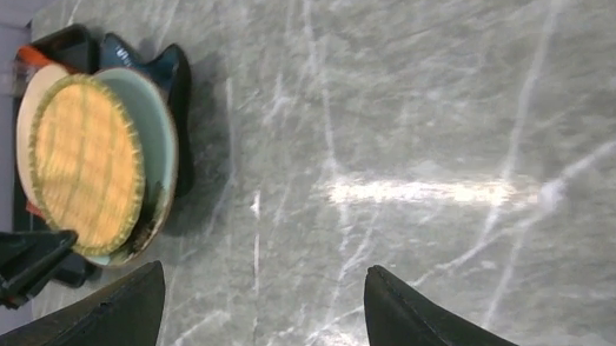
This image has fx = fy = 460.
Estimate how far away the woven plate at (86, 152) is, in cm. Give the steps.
Real span ≈ 17.7 cm
Edge pixels: (77, 74), (94, 254)
Span in pixels = sqrt((94 - 77)^2 + (254 - 74)^2) = 181 px
Depth = focal length * real span / span in pixels = 460 * 17.7 / 181 = 45.0 cm
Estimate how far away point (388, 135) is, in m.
0.332
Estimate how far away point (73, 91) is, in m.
0.459
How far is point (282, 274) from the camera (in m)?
0.400
